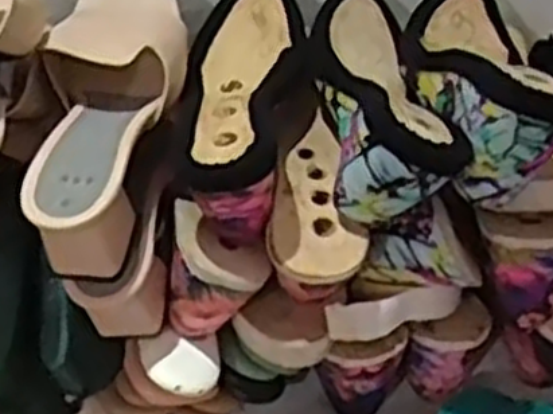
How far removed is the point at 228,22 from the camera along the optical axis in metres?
0.713

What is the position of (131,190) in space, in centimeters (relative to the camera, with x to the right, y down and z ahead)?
(-8.9, -1.0, 61.1)

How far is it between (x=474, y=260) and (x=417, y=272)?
0.040m

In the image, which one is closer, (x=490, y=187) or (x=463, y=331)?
(x=490, y=187)

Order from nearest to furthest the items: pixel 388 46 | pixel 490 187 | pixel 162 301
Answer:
pixel 490 187 < pixel 162 301 < pixel 388 46

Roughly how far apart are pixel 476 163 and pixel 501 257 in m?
0.075

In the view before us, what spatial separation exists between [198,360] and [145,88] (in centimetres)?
17.7

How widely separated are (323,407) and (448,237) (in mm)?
176

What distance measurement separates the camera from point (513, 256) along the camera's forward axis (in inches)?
24.07

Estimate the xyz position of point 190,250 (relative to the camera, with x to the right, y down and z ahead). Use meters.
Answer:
(-0.051, 0.026, 0.594)

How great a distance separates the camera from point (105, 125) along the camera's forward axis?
1.988 ft

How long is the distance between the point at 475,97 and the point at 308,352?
18.6 cm

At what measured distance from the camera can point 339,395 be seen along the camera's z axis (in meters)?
0.679

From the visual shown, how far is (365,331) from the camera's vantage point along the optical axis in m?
0.627

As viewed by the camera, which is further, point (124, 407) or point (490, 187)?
point (124, 407)

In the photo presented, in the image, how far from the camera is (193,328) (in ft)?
2.110

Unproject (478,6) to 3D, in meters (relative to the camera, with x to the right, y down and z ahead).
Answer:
(0.142, -0.142, 0.716)

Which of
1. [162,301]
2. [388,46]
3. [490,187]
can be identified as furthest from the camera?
[388,46]

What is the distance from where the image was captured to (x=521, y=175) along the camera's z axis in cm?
57.0

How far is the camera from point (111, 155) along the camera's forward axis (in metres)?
0.579

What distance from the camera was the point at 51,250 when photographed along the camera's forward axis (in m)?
0.582

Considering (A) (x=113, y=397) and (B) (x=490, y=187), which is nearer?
(B) (x=490, y=187)

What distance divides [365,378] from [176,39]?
0.835 feet
